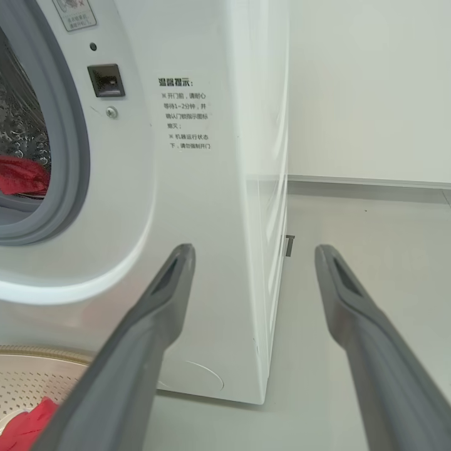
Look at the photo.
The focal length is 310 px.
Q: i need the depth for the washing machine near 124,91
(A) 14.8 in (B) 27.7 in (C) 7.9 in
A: C
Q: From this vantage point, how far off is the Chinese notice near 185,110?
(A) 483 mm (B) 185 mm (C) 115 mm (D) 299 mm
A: B
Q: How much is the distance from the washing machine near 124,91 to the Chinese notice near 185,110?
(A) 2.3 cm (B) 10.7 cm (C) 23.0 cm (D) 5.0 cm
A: D
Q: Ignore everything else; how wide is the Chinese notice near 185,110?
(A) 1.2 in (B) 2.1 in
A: A
